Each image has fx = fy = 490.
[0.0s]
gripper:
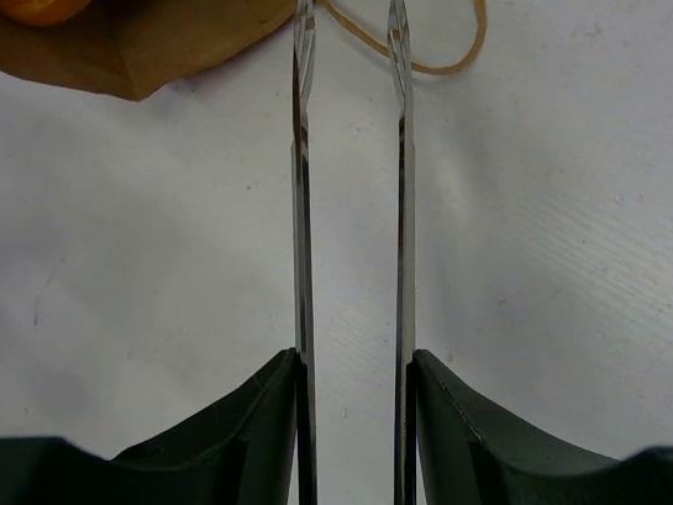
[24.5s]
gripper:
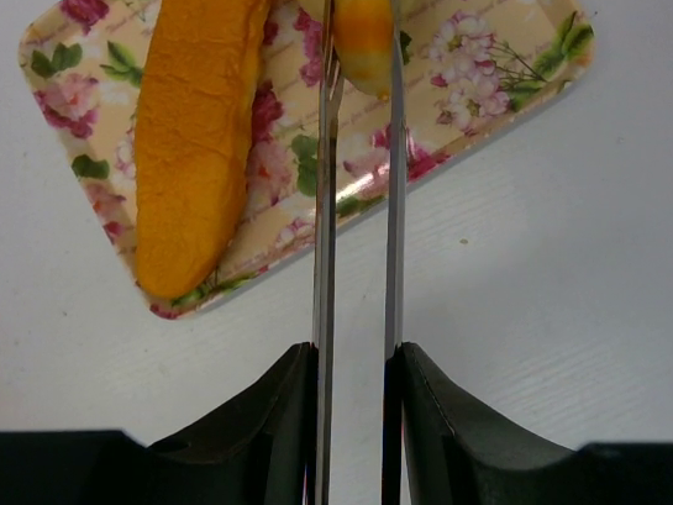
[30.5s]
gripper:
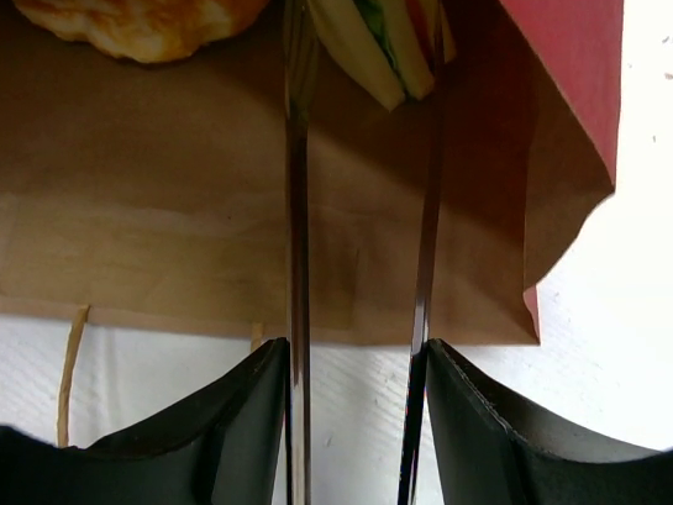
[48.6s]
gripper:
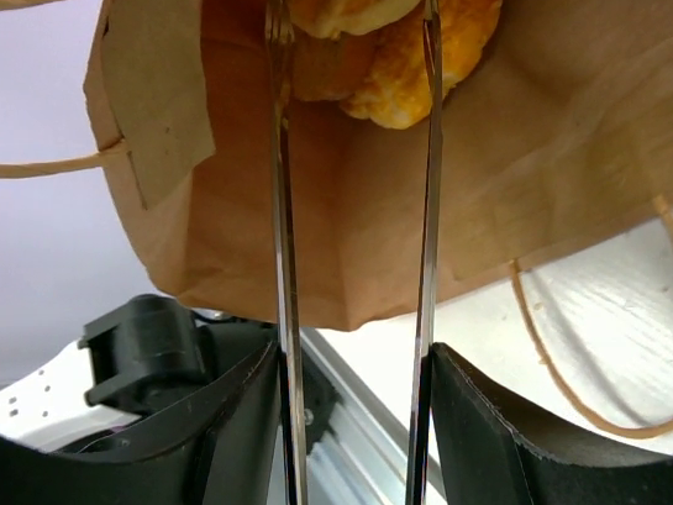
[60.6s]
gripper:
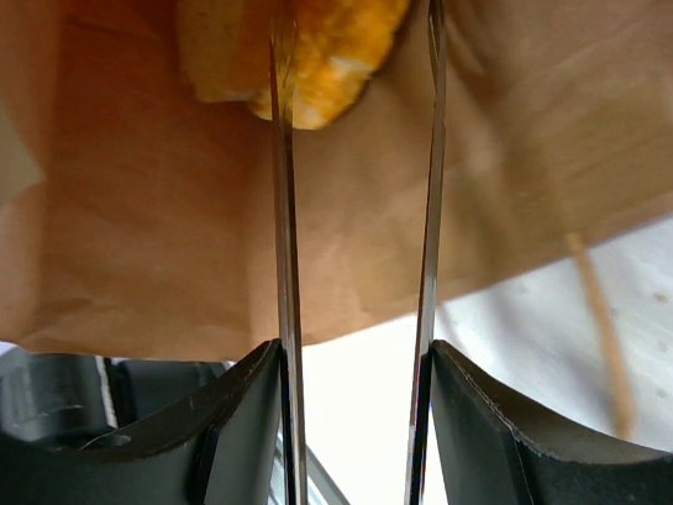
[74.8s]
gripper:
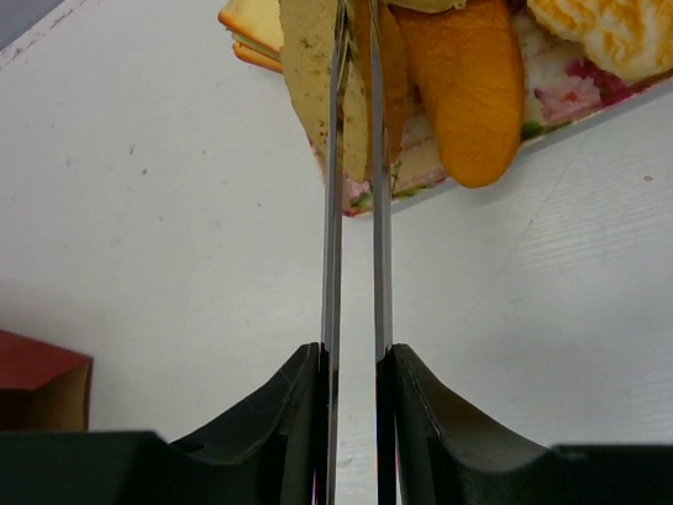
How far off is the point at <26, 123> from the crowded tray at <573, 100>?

21.0 in

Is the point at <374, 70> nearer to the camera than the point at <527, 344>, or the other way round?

the point at <374, 70>

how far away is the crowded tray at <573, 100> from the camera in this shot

11.1 in

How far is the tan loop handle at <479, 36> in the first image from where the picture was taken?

9.9 in

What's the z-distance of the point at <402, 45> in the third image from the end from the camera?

11.7 in

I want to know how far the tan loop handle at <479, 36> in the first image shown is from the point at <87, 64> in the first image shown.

8.4 in

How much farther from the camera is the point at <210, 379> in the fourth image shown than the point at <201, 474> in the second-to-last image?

12.0 in

